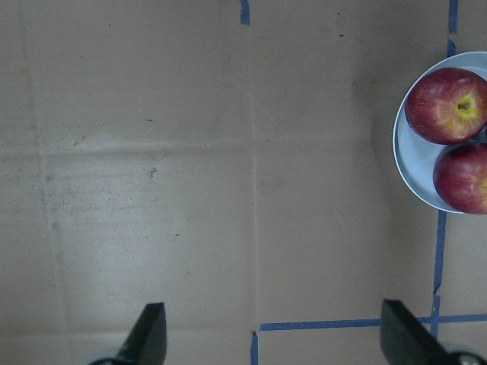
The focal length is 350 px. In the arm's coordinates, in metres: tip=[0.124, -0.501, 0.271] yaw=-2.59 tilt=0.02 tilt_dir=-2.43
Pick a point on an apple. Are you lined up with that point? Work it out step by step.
Apple: pixel (445, 109)
Going straight down, the gripper lands at: (252, 208)
Error right in the picture ≈ 0.189 m
Error up in the picture ≈ 0.107 m
Picture right, in the arm's axes = (cos(yaw), sin(yaw)) = (cos(-2.59), sin(-2.59)) = (-0.852, -0.524)
Picture up, in the arm's axes = (-sin(yaw), cos(yaw)) = (0.524, -0.852)
Move = error right × picture right + error up × picture up = 0.189 × (-0.852, -0.524) + 0.107 × (0.524, -0.852) = (-0.105, -0.190) m
Target = tip + move = (0.124, -0.501) + (-0.105, -0.190) = (0.019, -0.691) m
Length of the move = √((-0.105)² + (-0.190)²) = 0.217 m
Lined up (within 0.02 m)? 0.217 ≥ 0.02, so no
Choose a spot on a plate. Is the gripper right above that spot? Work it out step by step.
Plate: pixel (416, 155)
Going straight down, the gripper lands at: (252, 208)
Error right in the picture ≈ 0.195 m
Error up in the picture ≈ 0.061 m
Picture right, in the arm's axes = (cos(yaw), sin(yaw)) = (cos(-2.59), sin(-2.59)) = (-0.852, -0.524)
Picture up, in the arm's axes = (-sin(yaw), cos(yaw)) = (0.524, -0.852)
Move = error right × picture right + error up × picture up = 0.195 × (-0.852, -0.524) + 0.061 × (0.524, -0.852) = (-0.134, -0.154) m
Target = tip + move = (0.124, -0.501) + (-0.134, -0.154) = (-0.010, -0.655) m
Length of the move = √((-0.134)² + (-0.154)²) = 0.204 m
Lined up (within 0.02 m)? 0.204 ≥ 0.02, so no
